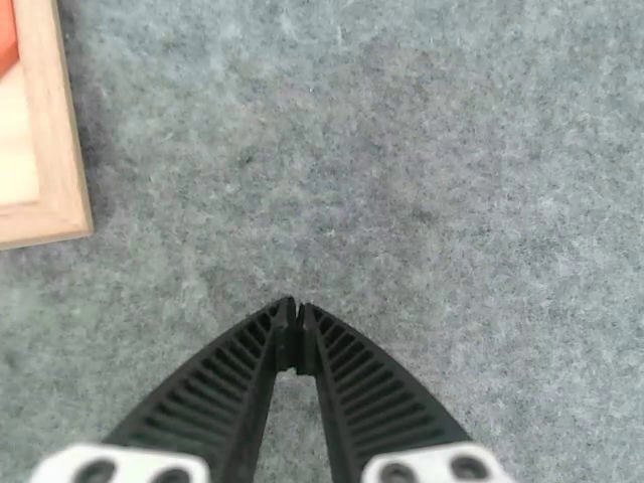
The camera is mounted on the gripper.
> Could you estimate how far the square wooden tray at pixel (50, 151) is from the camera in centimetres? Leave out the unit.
12.6
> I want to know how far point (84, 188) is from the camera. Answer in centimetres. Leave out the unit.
13.0
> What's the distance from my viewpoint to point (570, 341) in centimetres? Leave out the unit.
17.2
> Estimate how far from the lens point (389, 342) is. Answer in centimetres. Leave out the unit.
15.4
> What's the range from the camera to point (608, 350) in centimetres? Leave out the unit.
17.6
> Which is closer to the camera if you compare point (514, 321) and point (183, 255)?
point (183, 255)
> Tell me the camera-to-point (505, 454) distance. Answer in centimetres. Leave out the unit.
15.9
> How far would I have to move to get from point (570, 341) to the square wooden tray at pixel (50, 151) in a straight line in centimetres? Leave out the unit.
18.5
